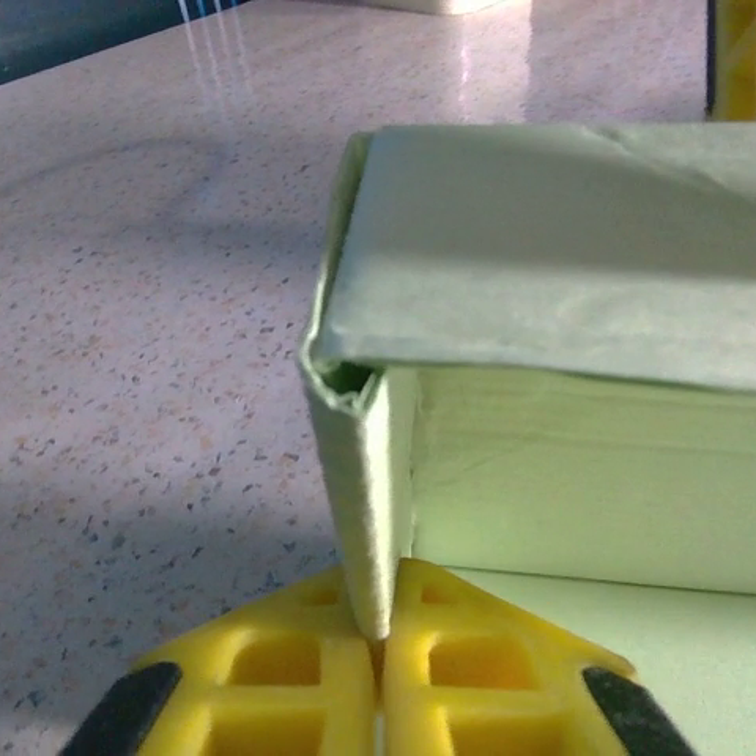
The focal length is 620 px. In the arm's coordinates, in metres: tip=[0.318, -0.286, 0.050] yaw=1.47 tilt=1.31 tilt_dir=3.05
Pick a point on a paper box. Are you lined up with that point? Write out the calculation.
Paper box: pixel (588, 355)
Spot straight below the gripper: (378, 602)
Error right in the image ≈ 0.018 m
Error up in the image ≈ -0.013 m, ignoring height (the point only appears above the landing spot because of the viewpoint)
Image right, in the arm's axes = (cos(yaw), sin(yaw)) = (cos(1.47), sin(1.47)) = (0.101, 0.995)
Image up, in the arm's axes = (-sin(yaw), cos(yaw)) = (-0.995, 0.101)
Move = error right × image right + error up × image up = 0.018 × (0.101, 0.995) + (-0.013) × (-0.995, 0.101) = (0.015, 0.017) m
Goal = tip + move = (0.318, -0.286) + (0.015, 0.017) = (0.333, -0.269) m
Distance to move = √(0.015² + 0.017²) = 0.023 m
Lined up (within 0.02 m)? 0.023 ≥ 0.02, so no
